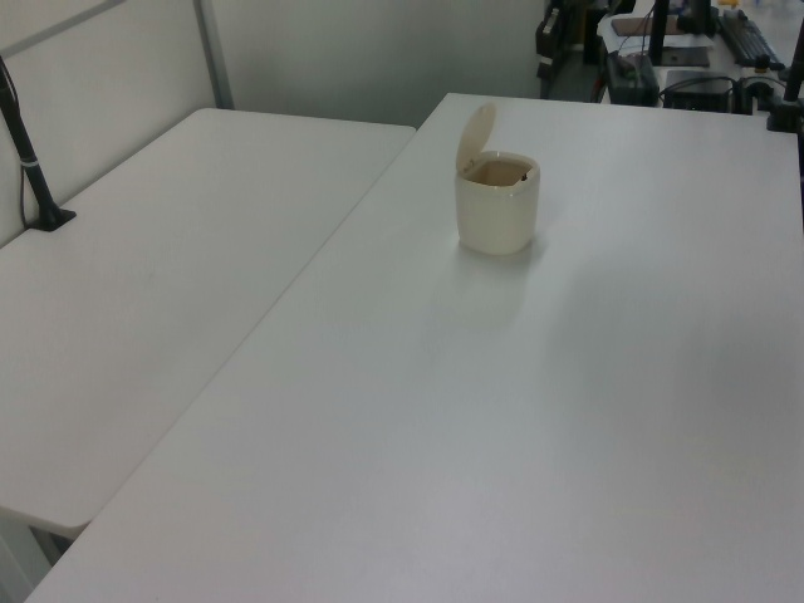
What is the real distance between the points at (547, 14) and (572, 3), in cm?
5.2
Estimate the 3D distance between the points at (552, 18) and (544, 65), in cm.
8.6
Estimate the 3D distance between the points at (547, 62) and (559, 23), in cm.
7.0
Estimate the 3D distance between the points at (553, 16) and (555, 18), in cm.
0.5
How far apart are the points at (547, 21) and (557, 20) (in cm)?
1.4
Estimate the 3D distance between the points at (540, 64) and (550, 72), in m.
0.020
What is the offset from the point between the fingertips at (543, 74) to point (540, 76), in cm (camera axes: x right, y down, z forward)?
-0.5, 0.3, -0.5
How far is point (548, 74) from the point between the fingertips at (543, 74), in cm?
1.3
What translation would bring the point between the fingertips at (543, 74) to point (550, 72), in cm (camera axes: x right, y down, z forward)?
0.8, 0.0, -1.4
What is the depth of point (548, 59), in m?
1.094
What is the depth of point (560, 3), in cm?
101.5
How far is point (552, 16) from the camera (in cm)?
102.7
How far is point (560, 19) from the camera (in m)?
1.030
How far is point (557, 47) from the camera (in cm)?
107.6
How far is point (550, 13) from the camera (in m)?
1.028
